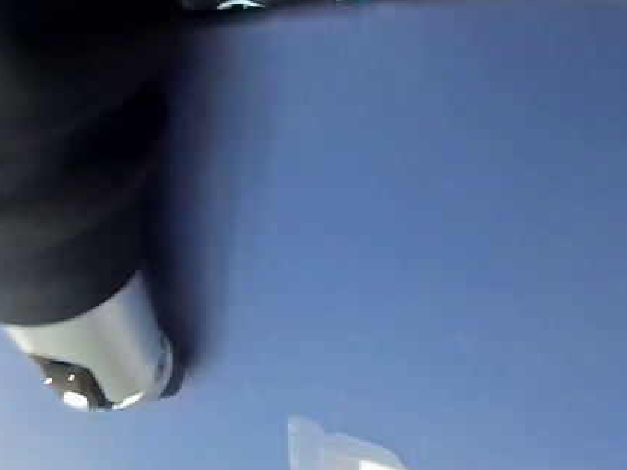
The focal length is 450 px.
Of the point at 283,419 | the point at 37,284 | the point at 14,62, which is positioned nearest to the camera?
the point at 14,62

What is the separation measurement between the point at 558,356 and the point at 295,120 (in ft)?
0.185

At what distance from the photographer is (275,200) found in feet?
0.238

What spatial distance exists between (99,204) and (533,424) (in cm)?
8.3

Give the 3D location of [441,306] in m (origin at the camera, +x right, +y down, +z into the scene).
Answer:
(0.020, 0.012, 0.076)

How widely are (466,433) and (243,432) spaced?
48 mm

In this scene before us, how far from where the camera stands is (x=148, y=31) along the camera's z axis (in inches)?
2.28

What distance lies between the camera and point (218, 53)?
6.4cm

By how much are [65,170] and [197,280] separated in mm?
33

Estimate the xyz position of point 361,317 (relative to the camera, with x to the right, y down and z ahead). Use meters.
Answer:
(0.008, 0.015, 0.080)

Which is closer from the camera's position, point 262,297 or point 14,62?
point 14,62

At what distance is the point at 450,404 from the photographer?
0.086m

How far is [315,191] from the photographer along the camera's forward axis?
7.1 centimetres

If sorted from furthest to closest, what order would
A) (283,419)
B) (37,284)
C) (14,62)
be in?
(283,419) → (37,284) → (14,62)

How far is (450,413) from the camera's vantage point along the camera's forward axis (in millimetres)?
87

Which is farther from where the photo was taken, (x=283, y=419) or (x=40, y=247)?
(x=283, y=419)

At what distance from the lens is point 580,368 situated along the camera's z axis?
0.257 feet

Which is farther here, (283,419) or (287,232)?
(283,419)

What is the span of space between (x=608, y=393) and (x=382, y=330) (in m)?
0.036

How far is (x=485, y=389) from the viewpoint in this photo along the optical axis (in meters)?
0.083

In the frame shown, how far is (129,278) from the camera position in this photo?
0.077m

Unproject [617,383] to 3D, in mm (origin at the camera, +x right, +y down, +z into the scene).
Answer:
(47, 24, 78)

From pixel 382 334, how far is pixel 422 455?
0.102 feet
